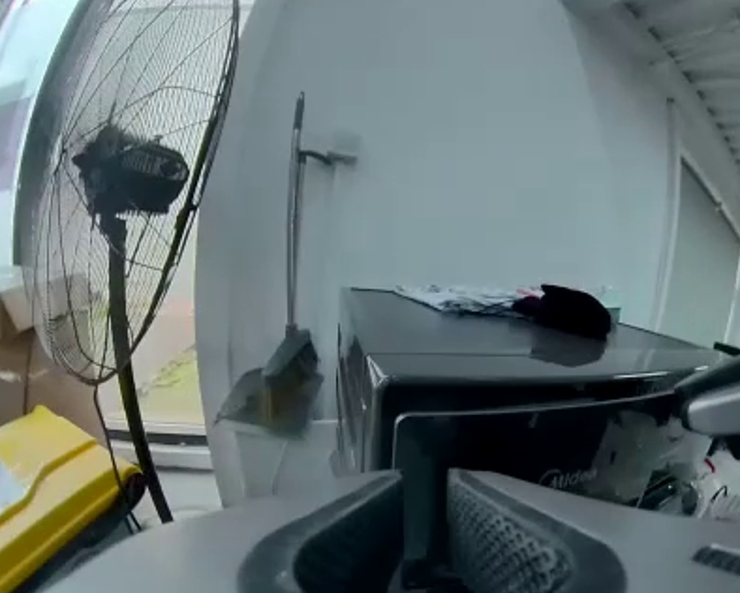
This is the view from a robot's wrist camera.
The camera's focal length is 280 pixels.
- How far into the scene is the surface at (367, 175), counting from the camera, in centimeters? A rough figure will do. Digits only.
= 83
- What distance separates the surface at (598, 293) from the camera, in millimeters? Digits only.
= 453
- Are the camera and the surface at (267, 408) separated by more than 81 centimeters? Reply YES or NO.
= NO.
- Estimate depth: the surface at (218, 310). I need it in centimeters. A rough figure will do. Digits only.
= 77
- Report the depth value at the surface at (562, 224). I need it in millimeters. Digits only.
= 1039
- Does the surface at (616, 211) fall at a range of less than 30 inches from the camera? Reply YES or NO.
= NO.
